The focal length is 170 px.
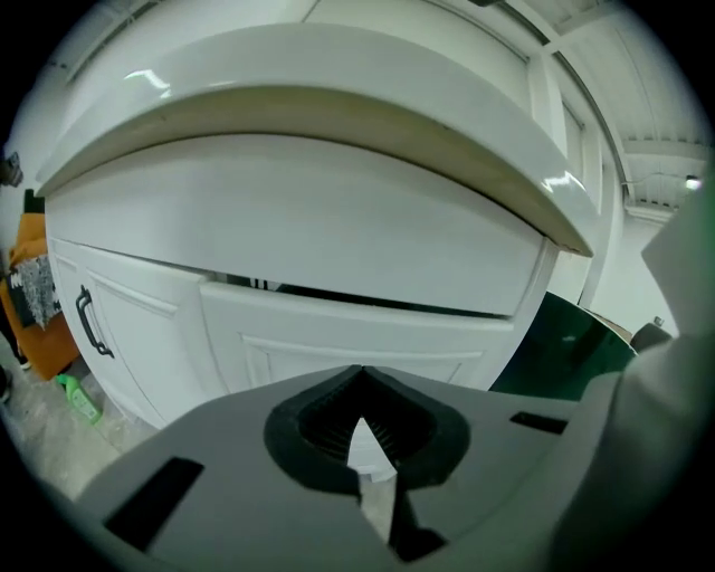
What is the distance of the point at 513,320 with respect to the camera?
0.494 ft

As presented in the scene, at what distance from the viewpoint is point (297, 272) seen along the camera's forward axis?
0.113 metres

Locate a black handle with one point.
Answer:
(86, 323)

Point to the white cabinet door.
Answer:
(134, 334)

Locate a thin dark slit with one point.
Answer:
(368, 299)

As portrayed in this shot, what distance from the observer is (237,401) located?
5.5 cm

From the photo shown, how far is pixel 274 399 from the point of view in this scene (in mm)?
61

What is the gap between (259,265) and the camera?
0.114m
